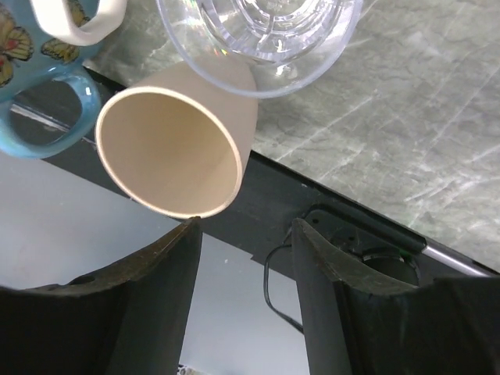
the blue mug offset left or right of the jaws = Left: 11.9 cm.
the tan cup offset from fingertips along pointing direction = 7.3 cm.
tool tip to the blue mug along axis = 8.1 cm.
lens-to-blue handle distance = 17.9 cm.
